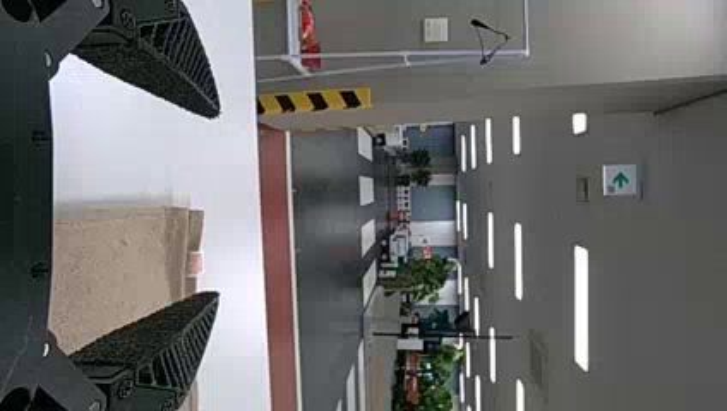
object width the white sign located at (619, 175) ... 0.2 m
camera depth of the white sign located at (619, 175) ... 2.7 m
